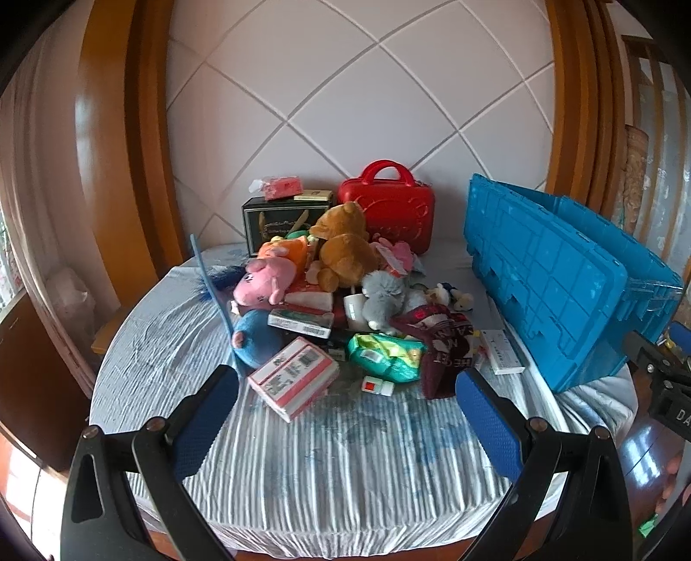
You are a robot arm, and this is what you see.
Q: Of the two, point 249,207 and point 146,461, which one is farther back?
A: Point 249,207.
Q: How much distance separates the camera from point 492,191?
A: About 40.4 cm.
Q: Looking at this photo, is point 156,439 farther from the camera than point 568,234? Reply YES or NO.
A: NO.
